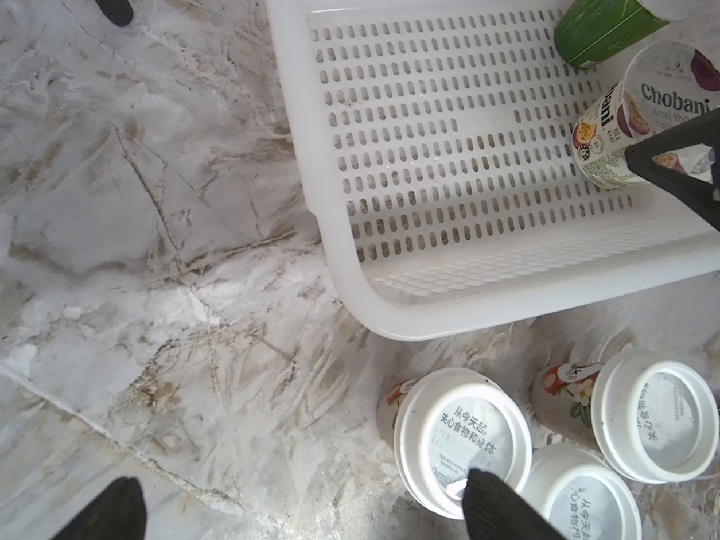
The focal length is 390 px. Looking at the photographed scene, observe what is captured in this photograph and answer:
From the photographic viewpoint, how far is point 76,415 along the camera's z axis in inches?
8.25

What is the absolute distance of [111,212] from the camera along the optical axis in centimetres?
22.8

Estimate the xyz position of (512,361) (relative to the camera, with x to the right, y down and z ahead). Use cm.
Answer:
(11.1, 6.4, 30.6)

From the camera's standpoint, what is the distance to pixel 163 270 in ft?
0.769

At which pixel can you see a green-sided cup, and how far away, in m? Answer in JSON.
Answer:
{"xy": [608, 20], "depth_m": 0.293}

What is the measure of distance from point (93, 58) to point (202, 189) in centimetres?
10.9

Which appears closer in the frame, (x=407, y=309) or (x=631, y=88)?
(x=407, y=309)

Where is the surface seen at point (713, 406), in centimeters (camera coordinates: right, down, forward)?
(19.9, 7.3, 25.1)

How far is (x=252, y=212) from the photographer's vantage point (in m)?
0.257

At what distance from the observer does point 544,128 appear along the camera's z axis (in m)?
0.331

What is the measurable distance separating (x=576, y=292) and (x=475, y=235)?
0.358 ft

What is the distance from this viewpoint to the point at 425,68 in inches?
12.04

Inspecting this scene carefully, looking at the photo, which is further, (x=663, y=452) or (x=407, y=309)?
(x=663, y=452)

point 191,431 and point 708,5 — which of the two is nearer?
point 191,431

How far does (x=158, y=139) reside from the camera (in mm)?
243

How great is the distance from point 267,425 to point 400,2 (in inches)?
11.92

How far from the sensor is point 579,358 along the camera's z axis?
325 millimetres

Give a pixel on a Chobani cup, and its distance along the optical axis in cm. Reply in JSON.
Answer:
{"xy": [637, 115], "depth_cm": 28.0}

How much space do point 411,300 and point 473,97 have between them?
20.2cm
